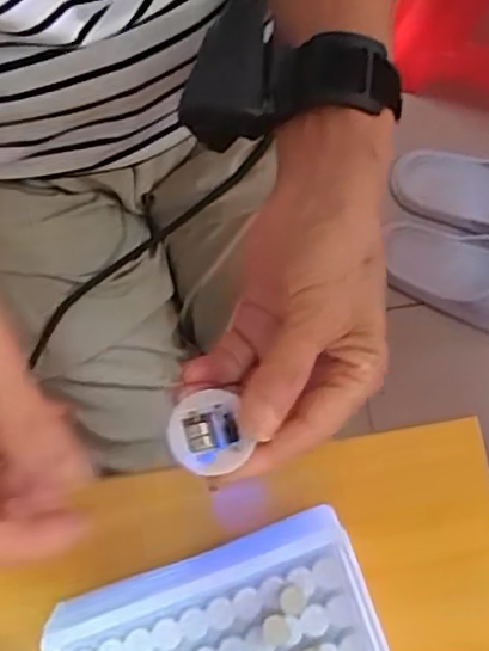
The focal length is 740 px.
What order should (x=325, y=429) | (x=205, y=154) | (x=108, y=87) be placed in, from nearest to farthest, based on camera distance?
(x=325, y=429) → (x=108, y=87) → (x=205, y=154)

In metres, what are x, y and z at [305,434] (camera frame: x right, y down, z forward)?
(0.023, 0.041, 0.289)

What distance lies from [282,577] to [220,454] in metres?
0.07

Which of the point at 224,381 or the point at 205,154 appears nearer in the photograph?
the point at 224,381

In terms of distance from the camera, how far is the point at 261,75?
316 millimetres

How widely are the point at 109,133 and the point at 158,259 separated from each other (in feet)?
0.38

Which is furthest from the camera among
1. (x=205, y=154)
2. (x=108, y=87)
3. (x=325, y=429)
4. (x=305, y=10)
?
(x=205, y=154)

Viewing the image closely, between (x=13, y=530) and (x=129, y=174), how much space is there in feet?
0.81

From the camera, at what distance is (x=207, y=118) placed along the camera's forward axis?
1.028ft

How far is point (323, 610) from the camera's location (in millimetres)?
316

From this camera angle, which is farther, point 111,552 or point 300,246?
point 111,552

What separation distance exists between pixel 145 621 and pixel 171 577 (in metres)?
0.02

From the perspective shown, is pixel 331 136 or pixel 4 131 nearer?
pixel 331 136

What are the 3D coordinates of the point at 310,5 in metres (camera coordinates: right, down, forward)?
(0.031, -0.153, 0.338)

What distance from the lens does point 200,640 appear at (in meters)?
0.31

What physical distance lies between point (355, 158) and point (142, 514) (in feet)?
0.61

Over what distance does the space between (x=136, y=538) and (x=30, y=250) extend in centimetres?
19.0

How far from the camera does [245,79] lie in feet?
1.03

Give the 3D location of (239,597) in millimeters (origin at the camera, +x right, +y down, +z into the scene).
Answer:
(-2, 110, 313)

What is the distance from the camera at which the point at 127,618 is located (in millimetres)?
311

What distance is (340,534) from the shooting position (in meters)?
0.32

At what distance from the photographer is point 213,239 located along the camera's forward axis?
47.3 cm

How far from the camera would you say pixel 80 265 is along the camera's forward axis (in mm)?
458
